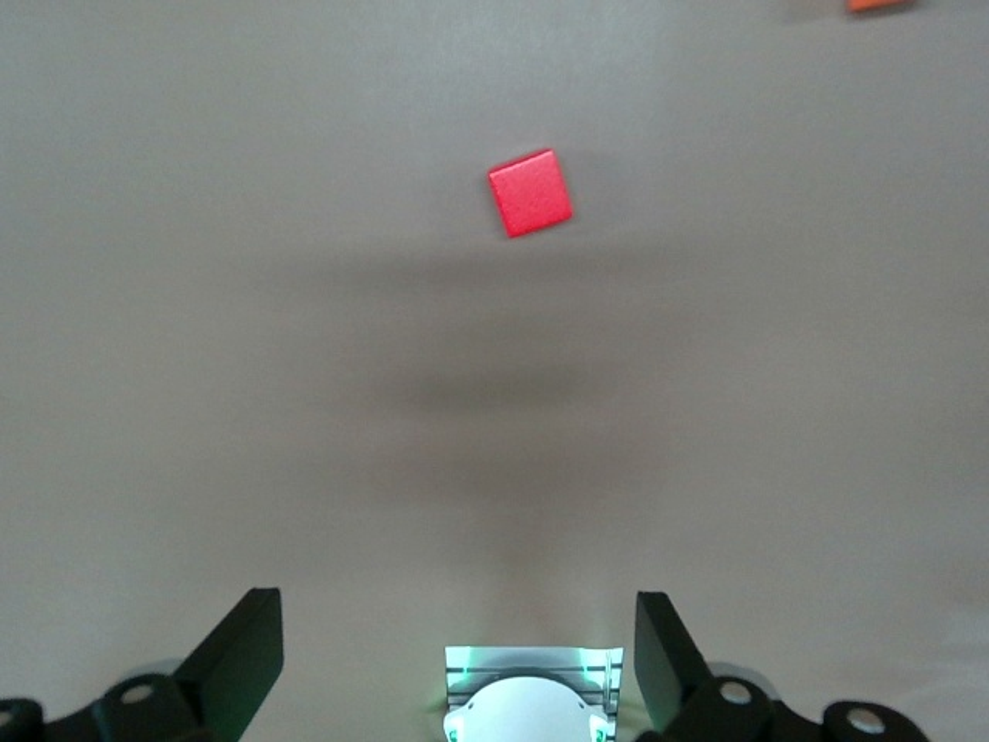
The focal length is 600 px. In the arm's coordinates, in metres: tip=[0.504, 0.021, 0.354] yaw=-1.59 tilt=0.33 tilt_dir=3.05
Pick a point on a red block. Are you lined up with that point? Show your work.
Red block: at (527, 184)
Where the gripper would land: (496, 276)
Gap right in the image ≈ 0.025 m
Gap up in the image ≈ 0.075 m
Image right, in the arm's axes = (cos(yaw), sin(yaw)) = (cos(-1.59), sin(-1.59)) = (-0.019, -1.000)
Image up, in the arm's axes = (-sin(yaw), cos(yaw)) = (1.000, -0.019)
Move = gap right · image right + gap up · image up = 0.025 · (-0.019, -1.000) + 0.075 · (1.000, -0.019) = (0.075, -0.026) m
New position = tip + move = (0.504, 0.021) + (0.075, -0.026) = (0.579, -0.005) m
Length of the move = √(0.075² + (-0.026)²) = 0.079 m
Lined up (within 0.02 m)? 0.079 ≥ 0.02, so no
